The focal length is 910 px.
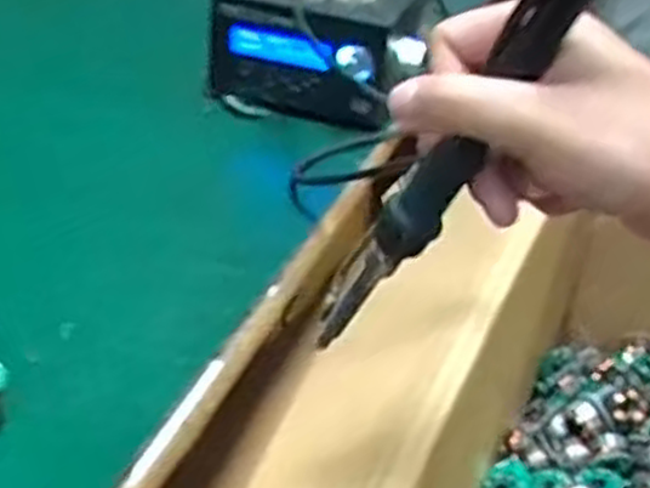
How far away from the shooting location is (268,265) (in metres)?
0.45

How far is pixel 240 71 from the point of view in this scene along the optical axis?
2.092ft

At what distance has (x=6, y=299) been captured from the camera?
15.92 inches

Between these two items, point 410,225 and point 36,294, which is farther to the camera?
point 36,294

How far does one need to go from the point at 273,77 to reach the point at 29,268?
253mm

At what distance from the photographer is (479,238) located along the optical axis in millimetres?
525

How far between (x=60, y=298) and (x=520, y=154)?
22.6 centimetres

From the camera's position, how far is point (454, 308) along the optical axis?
47.7cm

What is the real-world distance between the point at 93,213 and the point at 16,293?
8.6cm

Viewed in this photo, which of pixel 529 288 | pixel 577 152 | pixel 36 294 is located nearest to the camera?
pixel 577 152

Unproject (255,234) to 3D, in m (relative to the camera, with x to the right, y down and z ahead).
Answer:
(-0.036, -0.005, 0.477)

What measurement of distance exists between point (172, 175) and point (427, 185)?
10.07 inches

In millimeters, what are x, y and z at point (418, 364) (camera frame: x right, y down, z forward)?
(47, 60, 451)

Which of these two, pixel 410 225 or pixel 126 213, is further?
pixel 126 213

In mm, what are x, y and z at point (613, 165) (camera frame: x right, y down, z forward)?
(85, -23, 265)

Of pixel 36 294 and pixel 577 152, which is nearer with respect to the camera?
pixel 577 152

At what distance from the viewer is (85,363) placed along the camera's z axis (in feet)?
1.21

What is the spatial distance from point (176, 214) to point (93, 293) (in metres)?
0.09

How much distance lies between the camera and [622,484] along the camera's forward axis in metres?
0.62

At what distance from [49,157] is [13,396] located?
0.23 m

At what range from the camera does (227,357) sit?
38.2 cm

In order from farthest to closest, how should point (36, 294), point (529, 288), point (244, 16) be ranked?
point (529, 288), point (244, 16), point (36, 294)

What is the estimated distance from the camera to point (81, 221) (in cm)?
47.6
